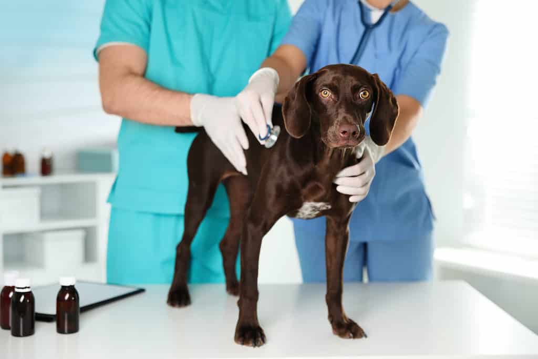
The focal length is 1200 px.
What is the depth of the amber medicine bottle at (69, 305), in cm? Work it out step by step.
Edges: (67, 277), (67, 334)
Real size: about 11.9 cm
Size in the image = 334 - 277 = 57 px
Distance from the camera = focal length * real size / size in the image = 1200 * 11.9 / 57 = 250.5 cm
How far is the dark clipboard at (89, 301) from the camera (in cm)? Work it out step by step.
Edges: (34, 305), (145, 289)
Real size: about 25.6 cm
Size in the image = sqrt((145 - 34)^2 + (305 - 289)^2) = 112 px
Distance from the camera = focal length * real size / size in the image = 1200 * 25.6 / 112 = 274.3 cm
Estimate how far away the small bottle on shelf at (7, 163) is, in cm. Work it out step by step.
Edges: (6, 151), (7, 176)
Real size: about 11.4 cm
Size in the image = sqrt((7 - 6)^2 + (176 - 151)^2) = 25 px
Distance from the camera = focal length * real size / size in the image = 1200 * 11.4 / 25 = 547.2 cm
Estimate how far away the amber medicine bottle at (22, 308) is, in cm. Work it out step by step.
Edges: (23, 278), (22, 337)
Real size: about 12.0 cm
Size in the image = sqrt((23 - 22)^2 + (337 - 278)^2) = 59 px
Distance from the camera = focal length * real size / size in the image = 1200 * 12.0 / 59 = 244.1 cm
